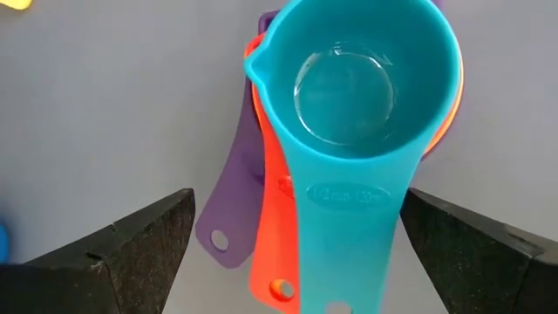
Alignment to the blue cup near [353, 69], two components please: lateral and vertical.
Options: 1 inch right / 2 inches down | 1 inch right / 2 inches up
1 inch right / 2 inches up
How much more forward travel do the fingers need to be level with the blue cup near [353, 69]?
1 inch
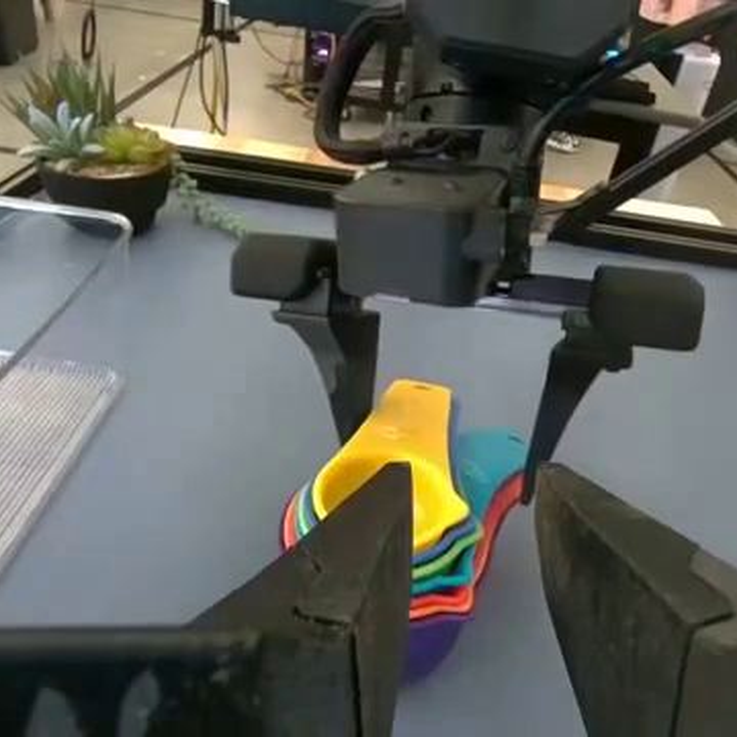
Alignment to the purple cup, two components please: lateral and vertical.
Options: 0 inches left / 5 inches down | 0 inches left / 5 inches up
0 inches left / 5 inches down
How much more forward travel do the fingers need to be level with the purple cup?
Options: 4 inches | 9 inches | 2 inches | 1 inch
4 inches
